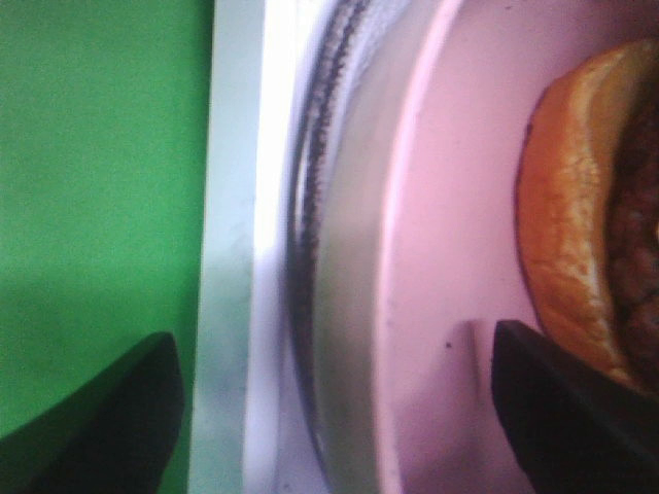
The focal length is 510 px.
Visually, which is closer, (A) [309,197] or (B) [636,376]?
(A) [309,197]

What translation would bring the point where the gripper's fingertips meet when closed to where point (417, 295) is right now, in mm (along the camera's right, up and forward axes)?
(22, 14, 10)

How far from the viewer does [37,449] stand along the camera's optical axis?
67mm

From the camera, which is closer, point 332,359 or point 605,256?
point 332,359

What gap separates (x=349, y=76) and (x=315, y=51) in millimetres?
10

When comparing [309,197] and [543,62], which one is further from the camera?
[543,62]

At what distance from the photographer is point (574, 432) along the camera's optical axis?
0.270 feet

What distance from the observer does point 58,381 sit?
0.12 metres

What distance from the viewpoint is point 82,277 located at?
0.12 meters

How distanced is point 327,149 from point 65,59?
71 millimetres

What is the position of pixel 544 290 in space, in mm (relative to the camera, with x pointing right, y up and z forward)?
(62, -18, 151)

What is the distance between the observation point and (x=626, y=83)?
147 mm

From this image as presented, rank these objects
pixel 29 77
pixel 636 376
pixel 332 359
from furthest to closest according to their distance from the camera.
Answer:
1. pixel 636 376
2. pixel 29 77
3. pixel 332 359

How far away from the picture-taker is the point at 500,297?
0.497ft

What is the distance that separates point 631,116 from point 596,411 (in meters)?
0.10

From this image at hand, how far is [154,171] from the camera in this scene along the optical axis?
13.8 centimetres

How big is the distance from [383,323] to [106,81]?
0.10m

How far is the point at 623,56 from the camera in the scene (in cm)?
15.0

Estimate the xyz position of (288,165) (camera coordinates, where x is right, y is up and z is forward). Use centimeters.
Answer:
(-0.9, 1.3, 10.7)

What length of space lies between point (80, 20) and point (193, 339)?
8.6 centimetres

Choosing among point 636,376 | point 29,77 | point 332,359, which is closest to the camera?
point 332,359

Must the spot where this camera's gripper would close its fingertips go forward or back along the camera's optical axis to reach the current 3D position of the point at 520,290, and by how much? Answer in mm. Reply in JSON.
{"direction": "forward", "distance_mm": 37}

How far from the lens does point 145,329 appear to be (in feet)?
0.44

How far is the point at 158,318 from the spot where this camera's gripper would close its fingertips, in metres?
0.05

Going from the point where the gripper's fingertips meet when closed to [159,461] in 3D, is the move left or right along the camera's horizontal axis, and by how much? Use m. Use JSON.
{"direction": "left", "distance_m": 0.036}

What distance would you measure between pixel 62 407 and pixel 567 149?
13.1 cm

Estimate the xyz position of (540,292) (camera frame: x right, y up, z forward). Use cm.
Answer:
(6.2, -1.9, 15.3)
